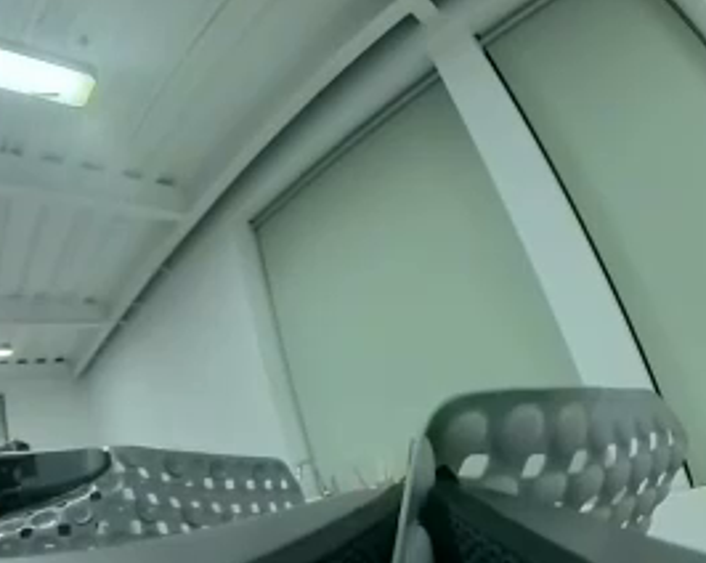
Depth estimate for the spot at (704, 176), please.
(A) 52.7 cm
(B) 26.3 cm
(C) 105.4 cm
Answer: C
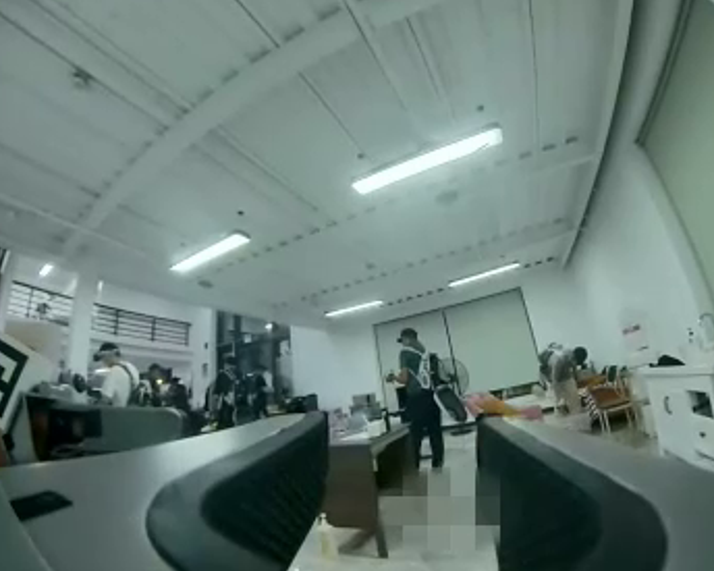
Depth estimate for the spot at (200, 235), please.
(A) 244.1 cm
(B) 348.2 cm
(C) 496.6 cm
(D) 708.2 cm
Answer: B
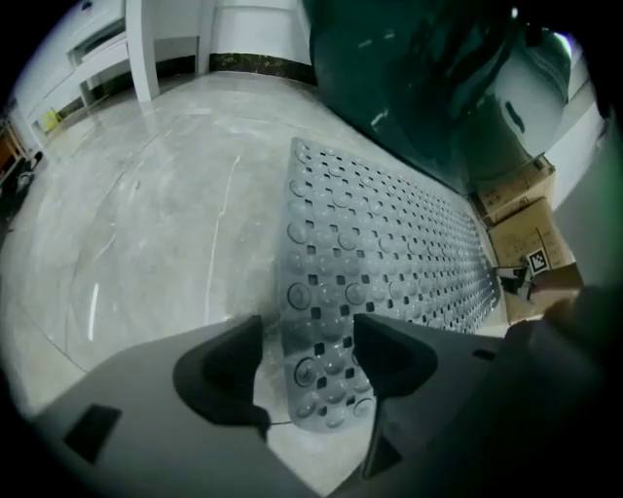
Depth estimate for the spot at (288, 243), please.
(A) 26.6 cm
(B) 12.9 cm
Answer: B
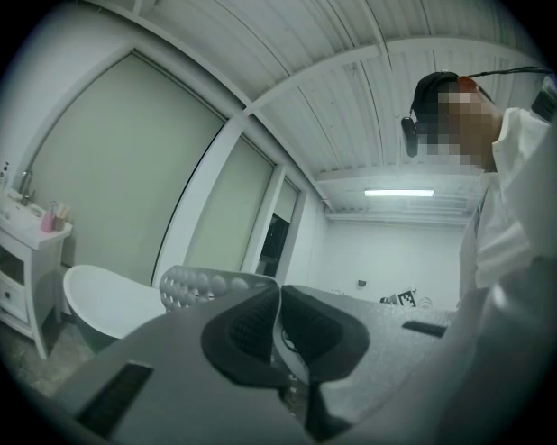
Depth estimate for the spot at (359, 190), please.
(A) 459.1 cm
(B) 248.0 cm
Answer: B
